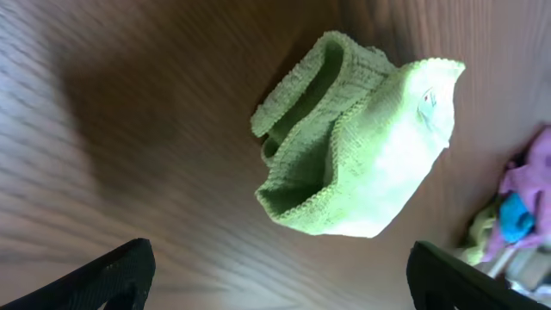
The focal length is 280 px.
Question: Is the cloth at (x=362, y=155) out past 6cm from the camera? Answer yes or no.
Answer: Yes.

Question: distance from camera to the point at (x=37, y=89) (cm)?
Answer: The camera is 10cm from the point at (x=37, y=89).

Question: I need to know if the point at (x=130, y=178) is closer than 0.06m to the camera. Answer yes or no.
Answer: No.

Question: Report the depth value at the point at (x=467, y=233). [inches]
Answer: Around 21in.

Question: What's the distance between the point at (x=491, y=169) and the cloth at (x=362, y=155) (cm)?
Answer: Straight line: 44cm.

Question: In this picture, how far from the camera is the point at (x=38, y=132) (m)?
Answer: About 0.10m from the camera.

